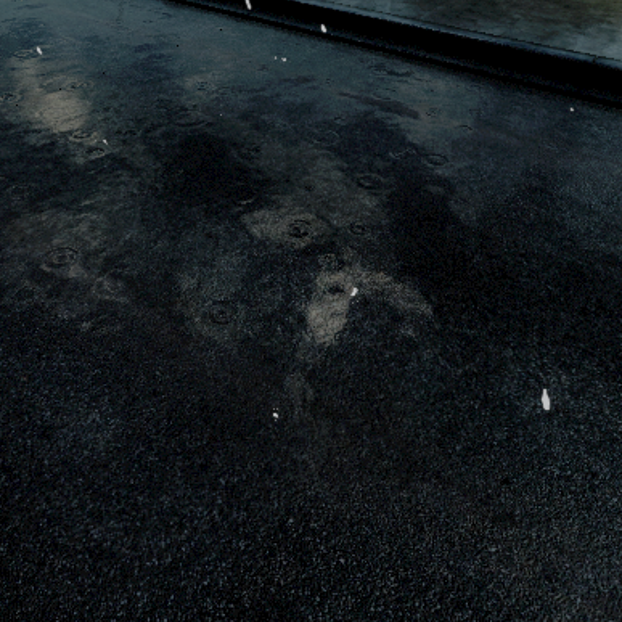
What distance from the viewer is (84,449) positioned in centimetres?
259

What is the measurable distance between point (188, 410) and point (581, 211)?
3.44 metres

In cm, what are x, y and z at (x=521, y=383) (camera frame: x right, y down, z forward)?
(117, 39, 301)

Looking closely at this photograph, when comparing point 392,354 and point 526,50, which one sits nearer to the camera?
point 392,354

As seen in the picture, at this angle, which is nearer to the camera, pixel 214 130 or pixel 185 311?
pixel 185 311

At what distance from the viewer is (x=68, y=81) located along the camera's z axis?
5630 millimetres

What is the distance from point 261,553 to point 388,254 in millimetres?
2145

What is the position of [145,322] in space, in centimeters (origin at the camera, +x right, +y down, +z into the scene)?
(-103, 6, 317)

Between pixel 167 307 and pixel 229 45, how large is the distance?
16.2 feet

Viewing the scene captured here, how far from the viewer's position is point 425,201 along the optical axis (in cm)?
421

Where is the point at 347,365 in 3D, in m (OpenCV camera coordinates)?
(0.21, 0.30, 3.03)

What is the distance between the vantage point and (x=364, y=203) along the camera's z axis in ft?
13.6

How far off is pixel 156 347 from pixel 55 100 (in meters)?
3.85

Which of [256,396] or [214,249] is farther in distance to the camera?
[214,249]

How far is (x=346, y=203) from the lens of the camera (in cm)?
414

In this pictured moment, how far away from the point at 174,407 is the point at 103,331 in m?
0.73

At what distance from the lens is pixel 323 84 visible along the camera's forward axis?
19.1 feet

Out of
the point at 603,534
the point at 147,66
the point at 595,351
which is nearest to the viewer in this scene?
the point at 603,534

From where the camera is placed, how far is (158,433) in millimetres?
2674

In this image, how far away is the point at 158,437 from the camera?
2.66 meters

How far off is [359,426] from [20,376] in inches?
74.0

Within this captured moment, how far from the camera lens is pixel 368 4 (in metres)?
7.34

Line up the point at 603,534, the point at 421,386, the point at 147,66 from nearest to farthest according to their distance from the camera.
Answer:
the point at 603,534 < the point at 421,386 < the point at 147,66
